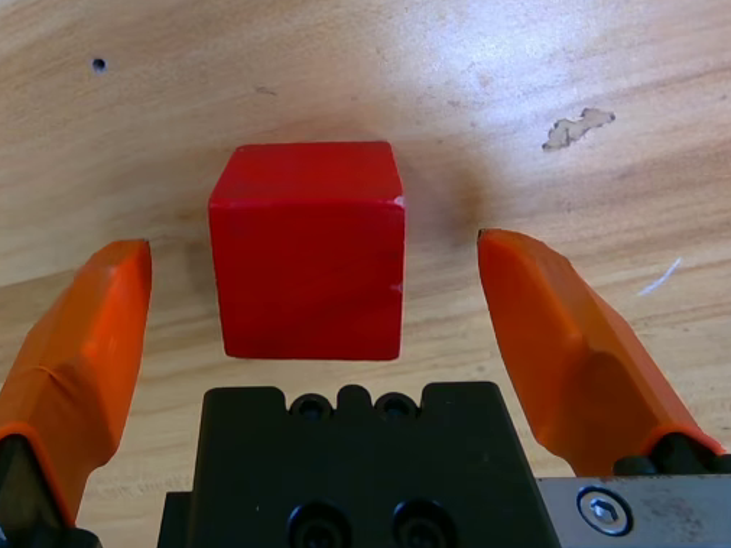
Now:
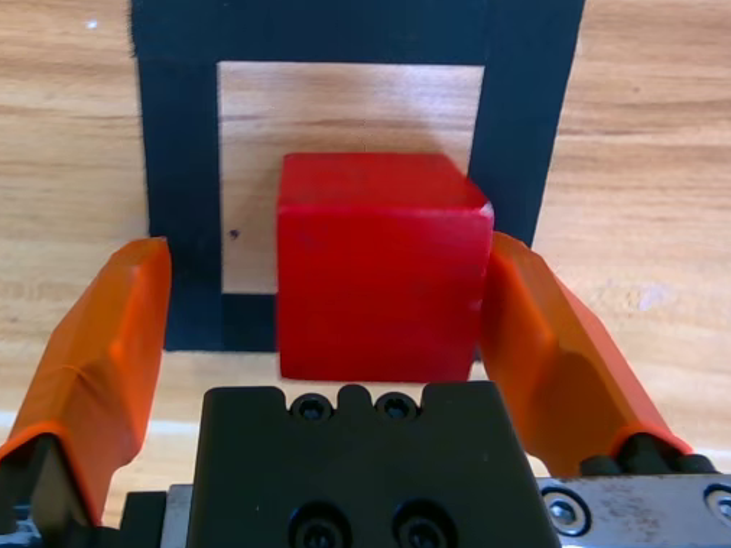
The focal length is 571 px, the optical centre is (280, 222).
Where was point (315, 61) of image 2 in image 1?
out of view
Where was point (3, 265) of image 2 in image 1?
[725, 385]
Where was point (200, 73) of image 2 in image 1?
out of view
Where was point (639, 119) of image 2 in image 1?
out of view
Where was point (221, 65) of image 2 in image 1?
out of view
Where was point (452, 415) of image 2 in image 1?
on the gripper
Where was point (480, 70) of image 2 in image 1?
out of view
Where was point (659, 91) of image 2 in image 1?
out of view
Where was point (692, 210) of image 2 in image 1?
out of view
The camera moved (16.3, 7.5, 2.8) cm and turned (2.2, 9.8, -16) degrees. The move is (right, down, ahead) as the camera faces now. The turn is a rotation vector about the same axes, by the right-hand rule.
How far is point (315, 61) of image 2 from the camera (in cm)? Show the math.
In image 1: out of view, so can't triangulate
Depth by eye ≈ 13.4 cm
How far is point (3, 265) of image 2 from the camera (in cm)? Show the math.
In image 1: (725, 385)
Lens distortion: too large to triangulate
Depth by eye ≈ 15.9 cm
